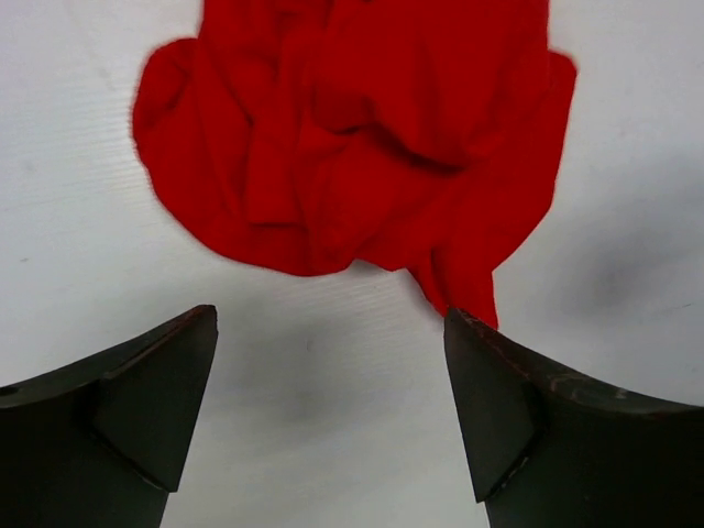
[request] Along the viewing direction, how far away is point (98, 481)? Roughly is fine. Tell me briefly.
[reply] It's roughly 3 in from the lens.
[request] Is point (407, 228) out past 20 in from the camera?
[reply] no
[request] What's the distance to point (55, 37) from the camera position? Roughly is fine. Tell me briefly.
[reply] Maybe 9 in.
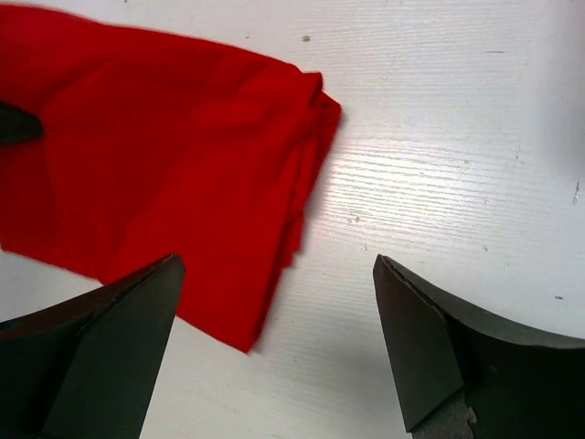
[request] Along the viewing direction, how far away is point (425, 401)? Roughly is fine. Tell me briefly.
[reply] It's roughly 4 in from the lens.
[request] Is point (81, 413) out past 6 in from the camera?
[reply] no
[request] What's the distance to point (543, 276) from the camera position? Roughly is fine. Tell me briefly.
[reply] Maybe 9 in.
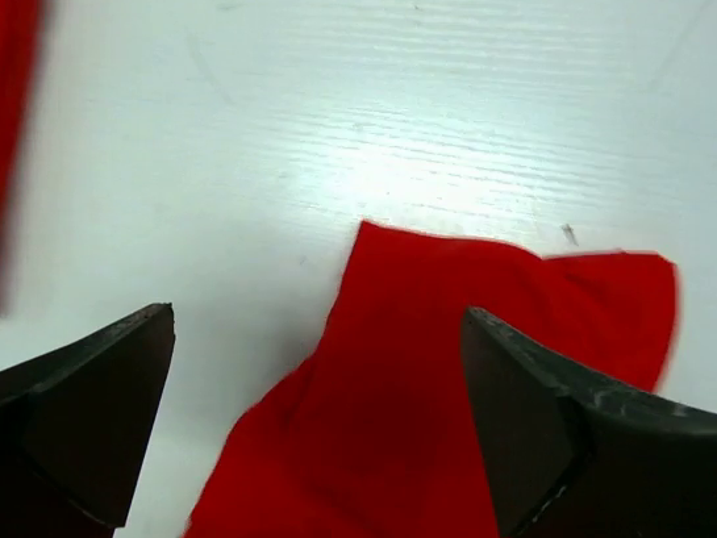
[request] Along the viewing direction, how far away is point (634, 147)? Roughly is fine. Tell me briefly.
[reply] It's roughly 10 in from the lens.
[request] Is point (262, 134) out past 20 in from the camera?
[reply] no
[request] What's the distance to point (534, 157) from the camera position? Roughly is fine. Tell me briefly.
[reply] Maybe 10 in.
